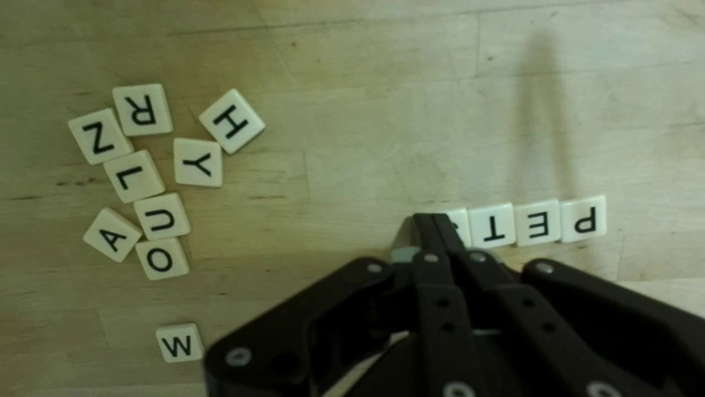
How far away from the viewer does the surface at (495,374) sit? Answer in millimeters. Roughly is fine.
Roughly 83 millimeters.
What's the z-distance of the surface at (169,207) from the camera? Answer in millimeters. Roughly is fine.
Roughly 170 millimeters.
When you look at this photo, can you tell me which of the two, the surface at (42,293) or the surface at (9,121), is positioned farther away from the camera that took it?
The surface at (42,293).
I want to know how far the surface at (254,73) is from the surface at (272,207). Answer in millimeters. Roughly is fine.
Roughly 55 millimeters.
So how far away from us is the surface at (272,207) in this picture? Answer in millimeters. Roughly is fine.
Roughly 173 millimeters.
